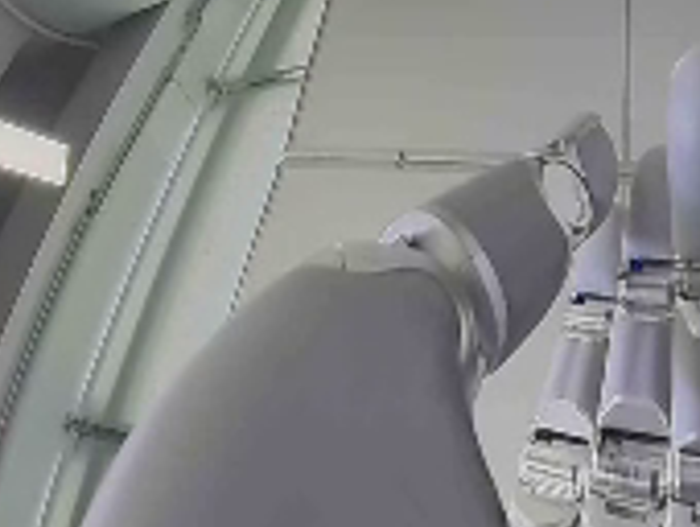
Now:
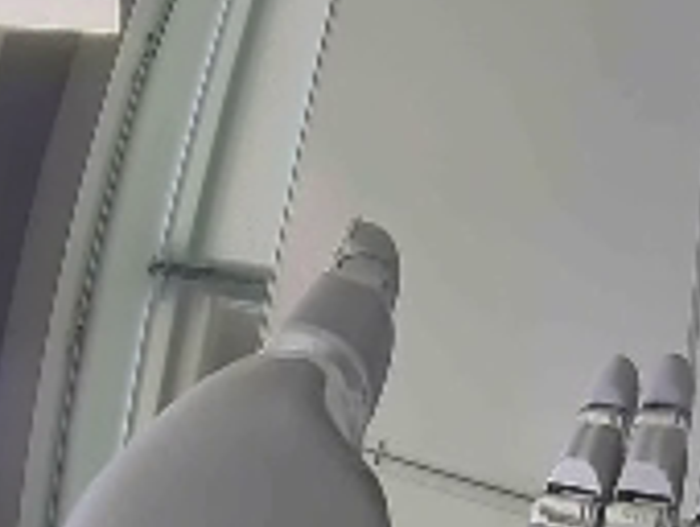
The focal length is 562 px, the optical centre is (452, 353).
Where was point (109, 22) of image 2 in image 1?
[55, 172]
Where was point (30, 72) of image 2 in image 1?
out of view
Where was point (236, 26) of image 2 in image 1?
[176, 203]
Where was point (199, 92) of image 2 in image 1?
[133, 261]
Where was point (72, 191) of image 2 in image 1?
out of view
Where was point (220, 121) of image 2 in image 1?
[150, 293]
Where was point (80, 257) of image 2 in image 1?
out of view
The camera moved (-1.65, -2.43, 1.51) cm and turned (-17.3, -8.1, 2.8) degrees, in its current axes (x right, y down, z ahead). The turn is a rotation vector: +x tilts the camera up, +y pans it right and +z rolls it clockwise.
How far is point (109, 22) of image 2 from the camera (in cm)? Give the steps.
In image 1: (55, 172)
Lens distortion: too large to triangulate
Depth ≈ 121.5 cm
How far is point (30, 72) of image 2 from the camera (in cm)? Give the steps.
In image 1: out of view, so can't triangulate
Depth ≈ 134.6 cm
